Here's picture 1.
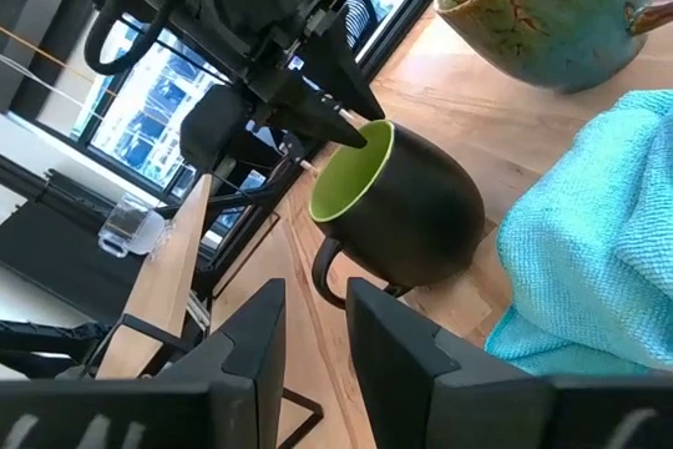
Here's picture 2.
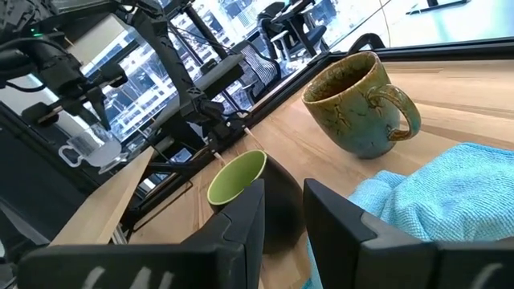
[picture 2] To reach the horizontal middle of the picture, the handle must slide left.
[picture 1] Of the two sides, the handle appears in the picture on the right.
